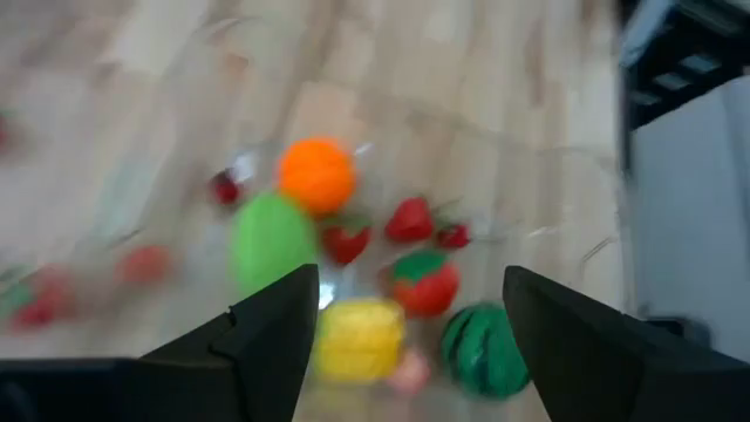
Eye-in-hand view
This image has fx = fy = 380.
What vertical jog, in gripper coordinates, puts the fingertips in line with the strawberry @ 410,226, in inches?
Down by 1.7 inches.
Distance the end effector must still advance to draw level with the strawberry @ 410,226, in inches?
Approximately 6.2 inches.
